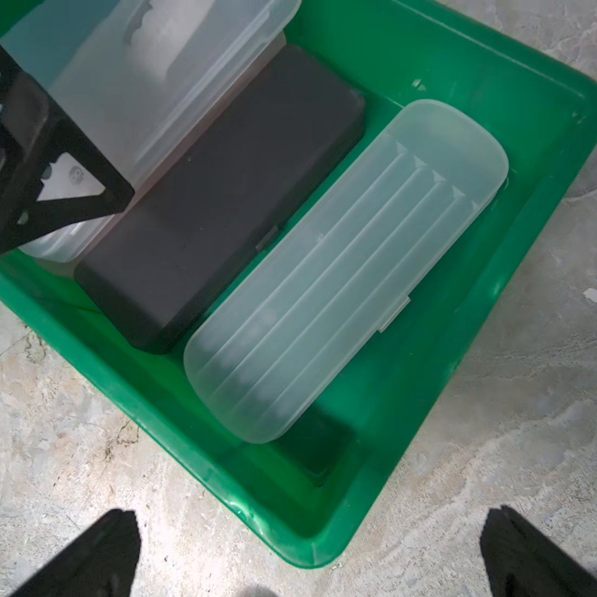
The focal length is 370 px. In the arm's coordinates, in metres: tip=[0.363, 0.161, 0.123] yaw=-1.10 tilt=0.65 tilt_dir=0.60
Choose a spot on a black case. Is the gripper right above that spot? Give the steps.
Black case: pixel (225, 214)
Where the gripper would land: (323, 453)
Error right in the image ≈ -0.059 m
Error up in the image ≈ 0.132 m
Image right, in the arm's axes = (cos(yaw), sin(yaw)) = (cos(-1.10), sin(-1.10)) = (0.454, -0.891)
Image up, in the arm's axes = (-sin(yaw), cos(yaw)) = (0.891, 0.454)
Move = error right · image right + error up · image up = -0.059 · (0.454, -0.891) + 0.132 · (0.891, 0.454) = (0.091, 0.112) m
Target = tip + move = (0.363, 0.161) + (0.091, 0.112) = (0.454, 0.273) m
Length of the move = √(0.091² + 0.112²) = 0.144 m
Lined up (within 0.02 m)? 0.144 ≥ 0.02, so no
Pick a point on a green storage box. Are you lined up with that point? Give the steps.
Green storage box: pixel (551, 113)
Where the gripper would land: (323, 453)
Error right in the image ≈ 0.118 m
Error up in the image ≈ 0.164 m
Image right, in the arm's axes = (cos(yaw), sin(yaw)) = (cos(-1.10), sin(-1.10)) = (0.454, -0.891)
Image up, in the arm's axes = (-sin(yaw), cos(yaw)) = (0.891, 0.454)
Move = error right · image right + error up · image up = 0.118 · (0.454, -0.891) + 0.164 · (0.891, 0.454) = (0.200, -0.031) m
Target = tip + move = (0.363, 0.161) + (0.200, -0.031) = (0.563, 0.130) m
Length of the move = √(0.200² + (-0.031)²) = 0.202 m
Lined up (within 0.02 m)? 0.202 ≥ 0.02, so no
